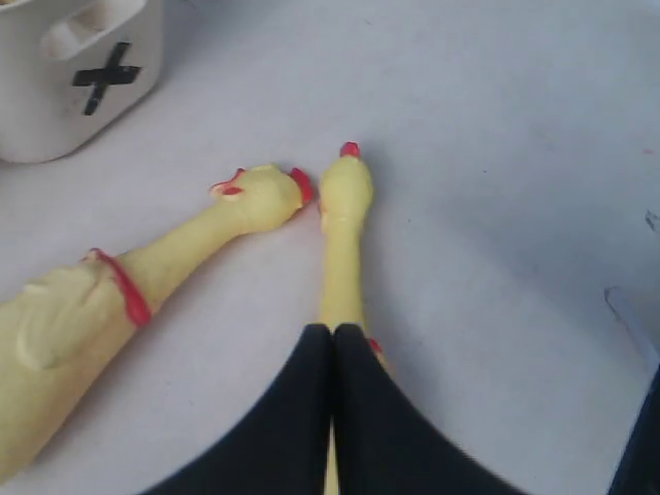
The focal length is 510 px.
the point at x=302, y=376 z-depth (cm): 9.0
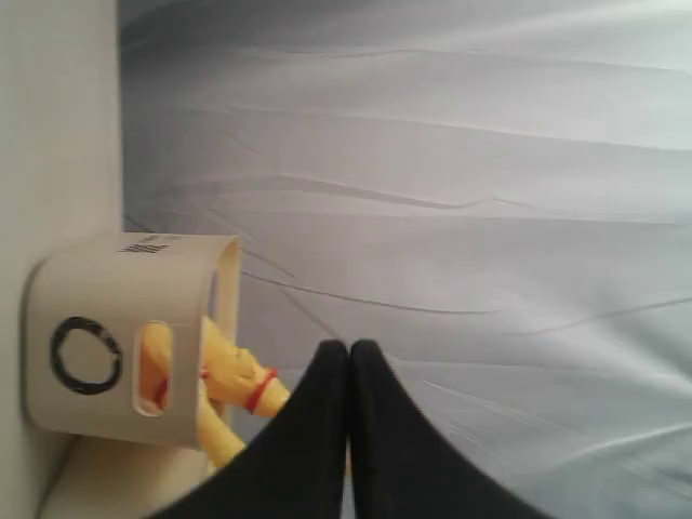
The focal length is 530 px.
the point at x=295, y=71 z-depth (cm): 79.5
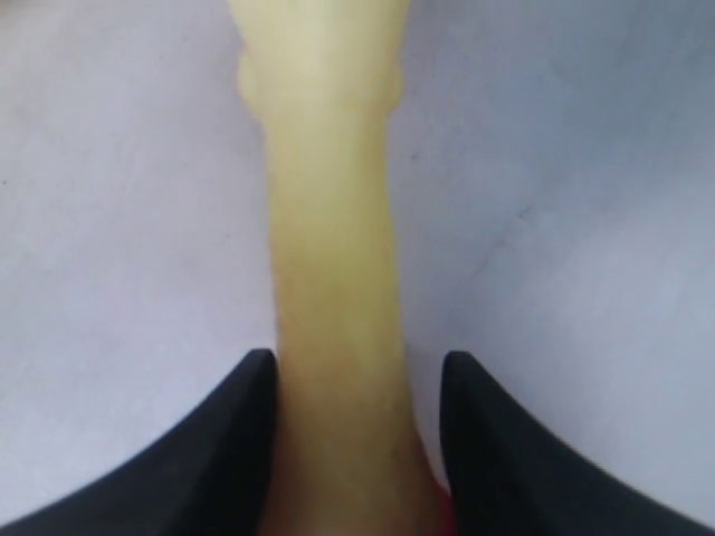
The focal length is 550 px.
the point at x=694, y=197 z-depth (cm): 14.7
